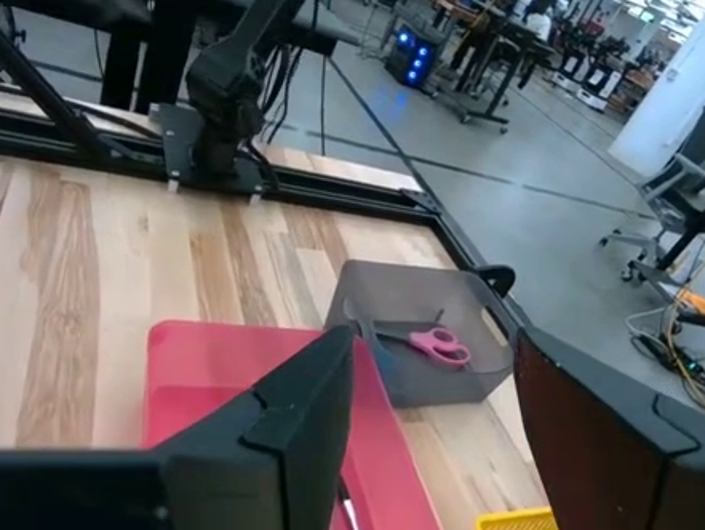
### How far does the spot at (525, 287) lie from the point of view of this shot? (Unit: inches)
Along the camera's viewing axis, the spot at (525, 287) is 112.3 inches out.

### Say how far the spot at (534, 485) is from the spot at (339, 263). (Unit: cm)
A string stretched from the spot at (534, 485) to the spot at (339, 263) would measure 34.7 centimeters.

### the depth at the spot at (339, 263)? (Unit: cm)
The spot at (339, 263) lies at roughly 68.7 centimeters from the camera.

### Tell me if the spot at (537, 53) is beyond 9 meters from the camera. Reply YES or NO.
NO

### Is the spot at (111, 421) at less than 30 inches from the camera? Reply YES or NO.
YES

